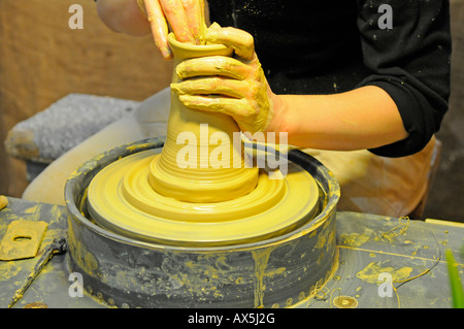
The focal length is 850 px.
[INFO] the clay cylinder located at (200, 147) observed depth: 1.097 metres
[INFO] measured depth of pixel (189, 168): 1.105 metres
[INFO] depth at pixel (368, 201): 1.461 metres
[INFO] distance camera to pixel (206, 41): 1.064 metres
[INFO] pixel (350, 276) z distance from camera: 1.132 metres
